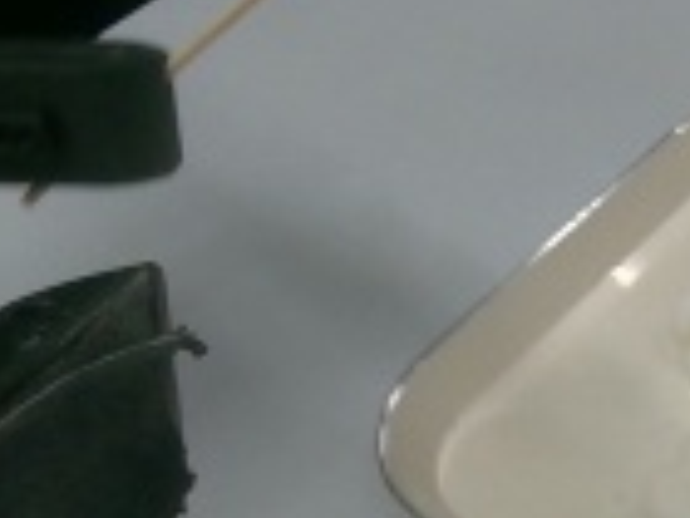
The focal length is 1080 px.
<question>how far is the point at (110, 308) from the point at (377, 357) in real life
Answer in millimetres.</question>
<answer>219 mm</answer>
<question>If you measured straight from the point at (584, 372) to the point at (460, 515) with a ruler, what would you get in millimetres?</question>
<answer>47 mm</answer>
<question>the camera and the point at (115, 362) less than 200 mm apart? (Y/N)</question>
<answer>Y</answer>
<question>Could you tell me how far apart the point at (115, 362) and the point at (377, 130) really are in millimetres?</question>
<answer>301 mm</answer>
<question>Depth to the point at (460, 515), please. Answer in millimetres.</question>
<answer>251 mm</answer>
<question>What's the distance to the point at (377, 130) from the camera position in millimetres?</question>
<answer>379 mm</answer>
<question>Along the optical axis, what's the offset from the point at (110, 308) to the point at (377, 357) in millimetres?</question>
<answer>217 mm</answer>
